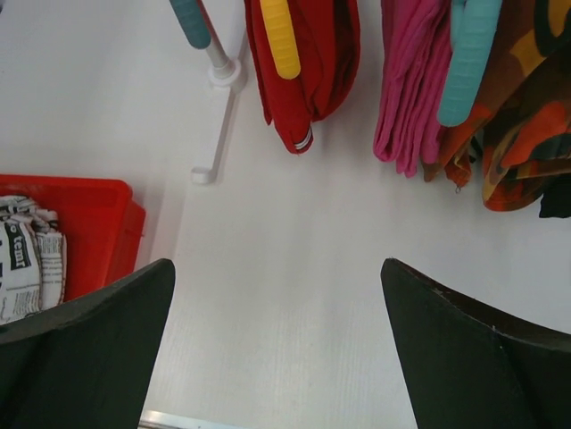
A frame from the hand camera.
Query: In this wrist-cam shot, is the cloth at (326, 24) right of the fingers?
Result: yes
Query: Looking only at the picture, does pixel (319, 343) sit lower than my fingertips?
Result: yes
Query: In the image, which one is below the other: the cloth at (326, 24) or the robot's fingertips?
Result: the robot's fingertips
